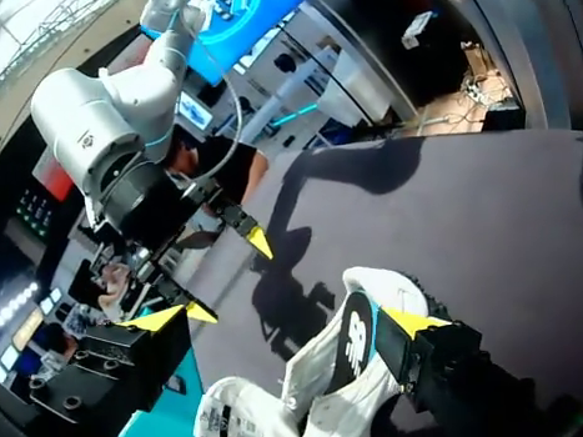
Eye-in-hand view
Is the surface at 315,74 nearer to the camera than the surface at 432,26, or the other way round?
The surface at 432,26 is the nearer one.

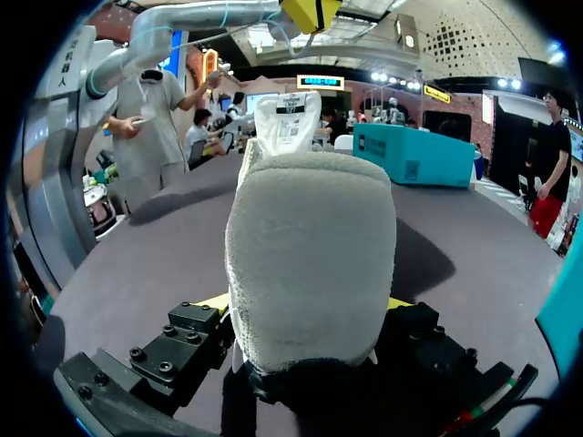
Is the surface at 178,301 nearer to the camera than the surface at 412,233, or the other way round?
The surface at 178,301 is the nearer one.

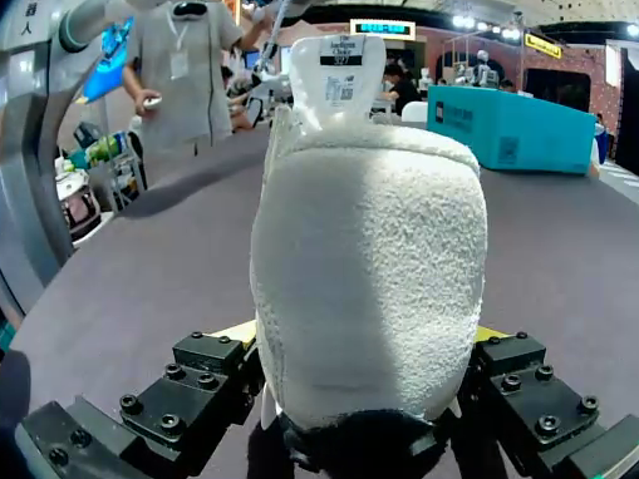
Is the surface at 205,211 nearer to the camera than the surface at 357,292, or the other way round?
The surface at 357,292 is the nearer one.

